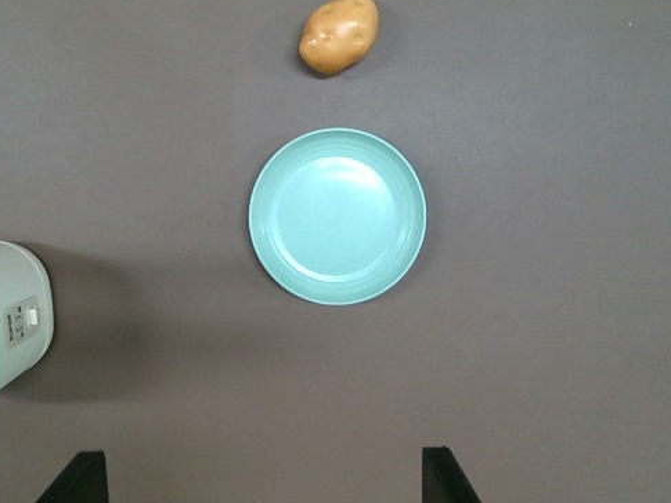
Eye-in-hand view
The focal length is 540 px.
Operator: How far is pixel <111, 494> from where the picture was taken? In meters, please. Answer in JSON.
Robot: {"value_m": 0.649}
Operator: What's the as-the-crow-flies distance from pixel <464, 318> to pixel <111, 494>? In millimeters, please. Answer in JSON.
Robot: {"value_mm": 491}
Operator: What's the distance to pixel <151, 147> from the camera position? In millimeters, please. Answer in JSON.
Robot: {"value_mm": 599}
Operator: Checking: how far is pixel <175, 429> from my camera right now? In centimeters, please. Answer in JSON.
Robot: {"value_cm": 64.3}
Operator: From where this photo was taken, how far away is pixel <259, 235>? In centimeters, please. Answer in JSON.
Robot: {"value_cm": 59.9}
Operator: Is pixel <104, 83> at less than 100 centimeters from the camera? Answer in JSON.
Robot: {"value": true}
